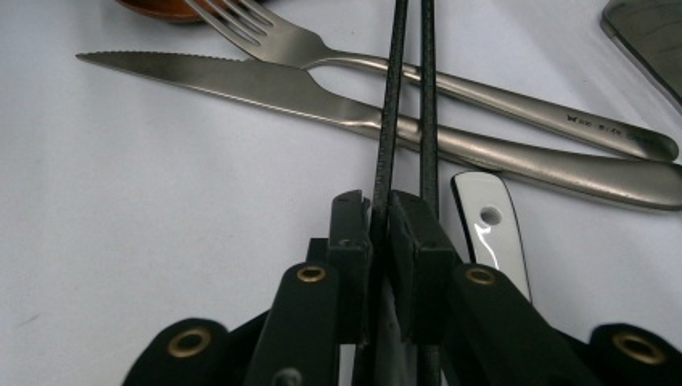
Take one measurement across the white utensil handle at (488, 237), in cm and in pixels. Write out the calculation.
Physical size ≈ 1.3 cm
Opposite edges: (470, 242), (516, 231)
Size in the image = √((516 - 470)² + (242 - 231)²) = 47 px
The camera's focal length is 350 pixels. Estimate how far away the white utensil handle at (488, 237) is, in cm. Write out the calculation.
Depth = focal length × physical size / size in the image = 350 × 1.3 / 47 = 9.7 cm
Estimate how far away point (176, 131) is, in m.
0.129
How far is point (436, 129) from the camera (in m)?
0.119
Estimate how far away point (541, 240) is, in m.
0.111
